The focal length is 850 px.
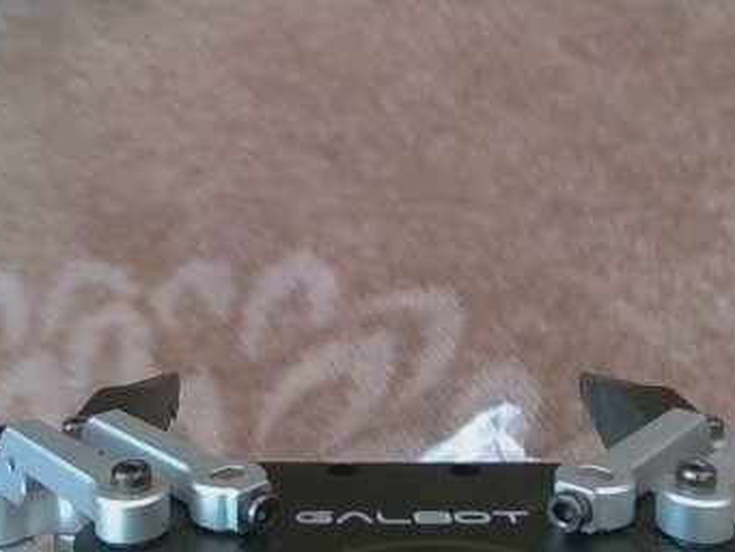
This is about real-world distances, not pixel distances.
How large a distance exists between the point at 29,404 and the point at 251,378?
81 mm

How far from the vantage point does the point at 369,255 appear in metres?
0.349

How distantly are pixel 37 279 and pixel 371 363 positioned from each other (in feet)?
0.491

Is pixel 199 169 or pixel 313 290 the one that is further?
pixel 199 169

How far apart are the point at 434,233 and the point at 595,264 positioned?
0.066 m

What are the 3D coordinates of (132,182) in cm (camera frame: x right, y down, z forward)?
(-11.1, -4.5, 39.4)

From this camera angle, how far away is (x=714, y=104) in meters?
0.402

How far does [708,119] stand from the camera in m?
0.395

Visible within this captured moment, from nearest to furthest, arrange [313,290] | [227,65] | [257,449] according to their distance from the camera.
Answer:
[257,449], [313,290], [227,65]

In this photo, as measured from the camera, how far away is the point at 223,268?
350mm

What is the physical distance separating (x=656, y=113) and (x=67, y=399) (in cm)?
29.0

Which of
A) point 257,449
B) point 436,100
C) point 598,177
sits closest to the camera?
point 257,449

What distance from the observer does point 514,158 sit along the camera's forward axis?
1.262 feet

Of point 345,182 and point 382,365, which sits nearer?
point 382,365

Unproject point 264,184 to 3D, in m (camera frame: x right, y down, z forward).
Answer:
(-0.048, -0.043, 0.386)

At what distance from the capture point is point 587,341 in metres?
0.309

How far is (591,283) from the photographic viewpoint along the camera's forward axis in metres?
0.329

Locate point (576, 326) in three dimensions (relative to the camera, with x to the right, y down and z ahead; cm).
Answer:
(7.6, 1.8, 31.4)

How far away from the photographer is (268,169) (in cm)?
39.3

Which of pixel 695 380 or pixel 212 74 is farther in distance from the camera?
pixel 212 74

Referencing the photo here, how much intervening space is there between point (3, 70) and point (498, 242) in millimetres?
315

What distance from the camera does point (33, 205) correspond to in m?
0.387

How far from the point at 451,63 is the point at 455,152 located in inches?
3.04
